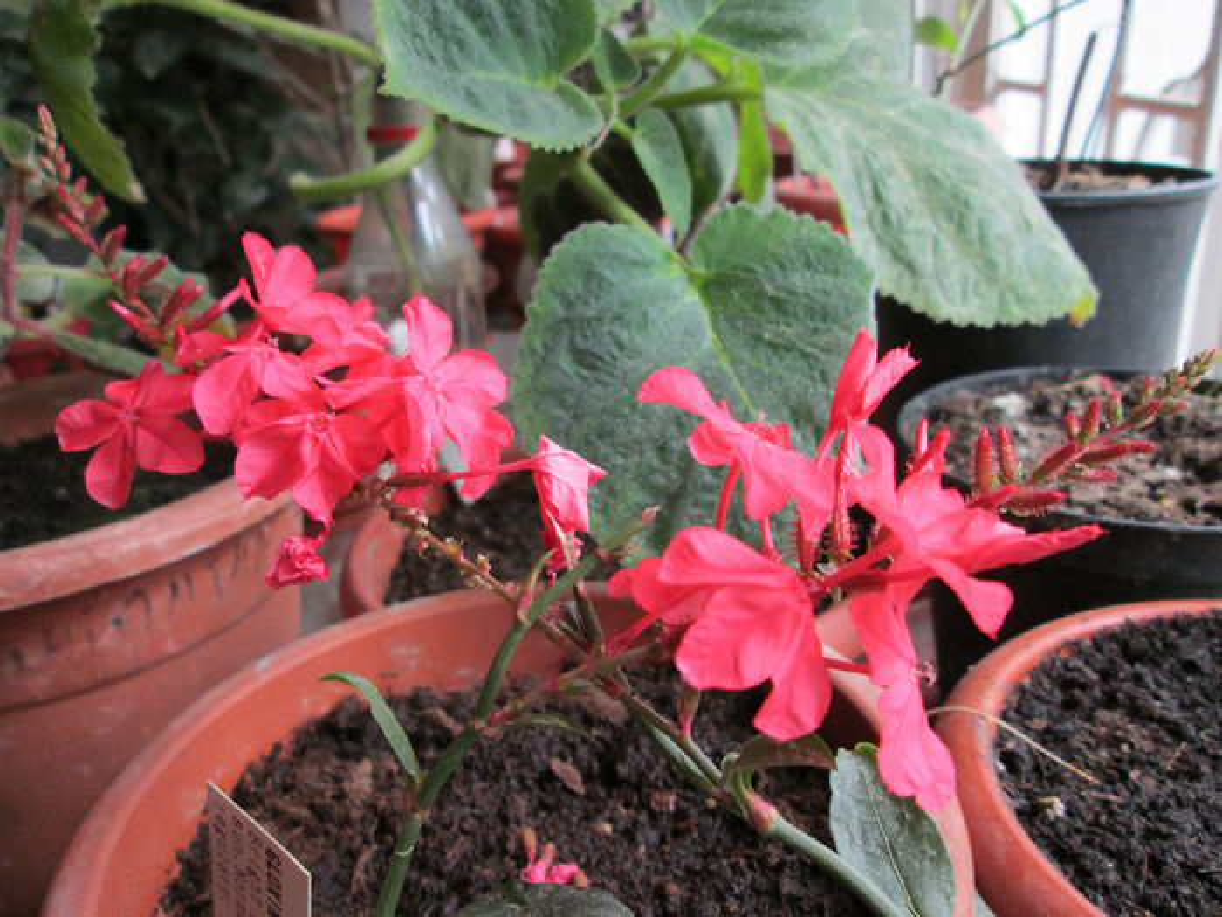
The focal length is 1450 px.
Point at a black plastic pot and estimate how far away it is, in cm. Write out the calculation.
Location: (1118, 268)
Opposite edges: (884, 411), (1215, 184)
Apparent size = √((1215 − 884)² + (411 − 184)²) = 401 px
Real size ≈ 16.1 cm
Depth = focal length × real size / apparent size = 1450 × 16.1 / 401 = 58.2 cm
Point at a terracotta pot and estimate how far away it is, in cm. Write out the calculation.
Location: (976, 762)
Opposite edges: (990, 905), (1060, 619)
Apparent size = √((1060 − 990)² + (905 − 619)²) = 294 px
Real size ≈ 6.9 cm
Depth = focal length × real size / apparent size = 1450 × 6.9 / 294 = 34.0 cm
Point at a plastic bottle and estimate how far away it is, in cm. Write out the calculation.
Location: (414, 245)
Opposite edges: (383, 107), (454, 348)
Apparent size = √((454 − 383)² + (348 − 107)²) = 251 px
Real size ≈ 10.9 cm
Depth = focal length × real size / apparent size = 1450 × 10.9 / 251 = 63.0 cm
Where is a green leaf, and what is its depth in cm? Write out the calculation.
Location: (700, 324)
Opposite edges: (526, 432), (854, 257)
Apparent size = √((854 − 526)² + (432 − 257)²) = 372 px
Real size ≈ 10.2 cm
Depth = focal length × real size / apparent size = 1450 × 10.2 / 372 = 39.8 cm
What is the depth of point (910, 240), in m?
0.44
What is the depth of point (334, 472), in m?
0.28
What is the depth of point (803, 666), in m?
0.25
